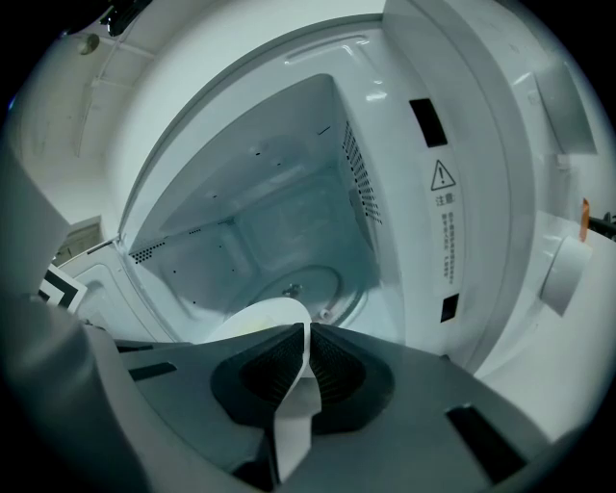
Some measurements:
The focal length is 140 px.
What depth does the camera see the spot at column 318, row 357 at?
9.2 cm.
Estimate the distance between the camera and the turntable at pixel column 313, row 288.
23.1 cm.
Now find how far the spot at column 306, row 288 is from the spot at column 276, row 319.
10.1 cm.
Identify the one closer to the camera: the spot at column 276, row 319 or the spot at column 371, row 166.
The spot at column 371, row 166.
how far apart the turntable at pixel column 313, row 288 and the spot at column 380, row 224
17.2 cm.
